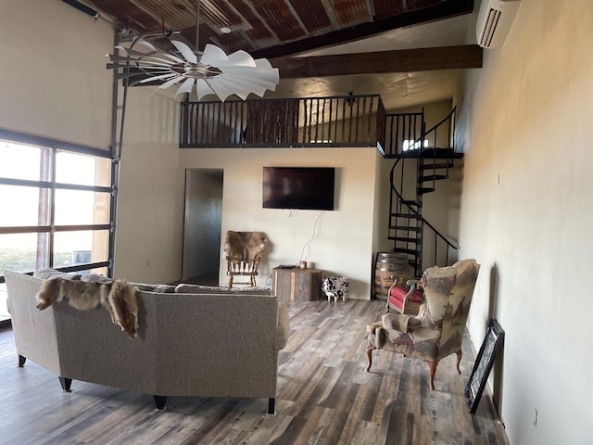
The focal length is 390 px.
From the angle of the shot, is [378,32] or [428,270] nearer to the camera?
[428,270]

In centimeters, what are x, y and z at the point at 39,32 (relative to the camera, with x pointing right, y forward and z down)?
(-302, 459, -222)

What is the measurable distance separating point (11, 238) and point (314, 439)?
419 centimetres

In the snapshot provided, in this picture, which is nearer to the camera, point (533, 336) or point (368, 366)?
point (533, 336)

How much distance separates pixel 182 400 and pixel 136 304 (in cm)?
87

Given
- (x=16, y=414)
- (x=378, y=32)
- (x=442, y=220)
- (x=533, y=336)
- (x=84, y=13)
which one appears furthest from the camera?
(x=442, y=220)

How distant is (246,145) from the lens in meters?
7.09

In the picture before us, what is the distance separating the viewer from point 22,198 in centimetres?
469

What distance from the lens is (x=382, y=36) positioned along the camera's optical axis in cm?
690

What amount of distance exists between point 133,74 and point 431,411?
374 cm

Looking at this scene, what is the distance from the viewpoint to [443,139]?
1010 cm

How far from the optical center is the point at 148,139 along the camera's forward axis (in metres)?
6.56

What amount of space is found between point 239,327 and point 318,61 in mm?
4326

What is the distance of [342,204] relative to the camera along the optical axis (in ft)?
21.7

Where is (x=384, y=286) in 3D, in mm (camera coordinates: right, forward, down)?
(1452, 6492, 1068)

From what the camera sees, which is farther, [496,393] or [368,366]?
[368,366]

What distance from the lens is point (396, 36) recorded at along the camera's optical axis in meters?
6.98

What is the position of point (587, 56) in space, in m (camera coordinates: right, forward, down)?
(1.18, 1.59, -0.67)

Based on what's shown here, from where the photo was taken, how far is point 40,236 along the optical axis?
16.3ft

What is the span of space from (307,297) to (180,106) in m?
4.29

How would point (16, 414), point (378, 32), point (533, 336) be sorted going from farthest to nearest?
point (378, 32), point (16, 414), point (533, 336)

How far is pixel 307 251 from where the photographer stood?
6.80 m

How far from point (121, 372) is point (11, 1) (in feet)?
13.8
